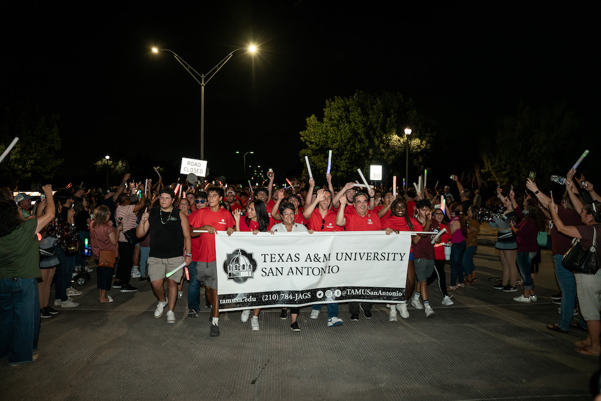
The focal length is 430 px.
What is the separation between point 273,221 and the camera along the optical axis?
8.84 m

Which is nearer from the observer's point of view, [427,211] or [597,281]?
[597,281]

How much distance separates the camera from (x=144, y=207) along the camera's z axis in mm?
11398

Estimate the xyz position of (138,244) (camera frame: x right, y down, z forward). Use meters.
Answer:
(-4.10, 1.11, 10.78)

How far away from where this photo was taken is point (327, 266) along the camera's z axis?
6.62m

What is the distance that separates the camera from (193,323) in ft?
22.6

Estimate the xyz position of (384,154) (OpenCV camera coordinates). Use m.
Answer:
(8.70, -4.77, 43.81)

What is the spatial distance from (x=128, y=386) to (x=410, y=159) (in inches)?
1593

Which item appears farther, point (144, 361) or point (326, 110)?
point (326, 110)

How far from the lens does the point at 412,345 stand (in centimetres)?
586

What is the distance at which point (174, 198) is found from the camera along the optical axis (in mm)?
7348

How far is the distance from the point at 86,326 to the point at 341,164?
130ft

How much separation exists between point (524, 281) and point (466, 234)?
172 centimetres

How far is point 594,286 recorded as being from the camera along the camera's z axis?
5660 millimetres

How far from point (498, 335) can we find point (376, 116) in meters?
39.6

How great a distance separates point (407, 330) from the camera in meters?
6.54

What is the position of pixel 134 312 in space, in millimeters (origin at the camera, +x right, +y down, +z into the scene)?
(-2896, 1966, 7441)

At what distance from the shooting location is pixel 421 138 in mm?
42438

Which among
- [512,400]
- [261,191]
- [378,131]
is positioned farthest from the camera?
[378,131]

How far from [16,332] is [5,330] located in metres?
0.20

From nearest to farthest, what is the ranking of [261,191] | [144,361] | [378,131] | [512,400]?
[512,400] → [144,361] → [261,191] → [378,131]

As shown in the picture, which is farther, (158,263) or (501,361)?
(158,263)

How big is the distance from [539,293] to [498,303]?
4.86 ft
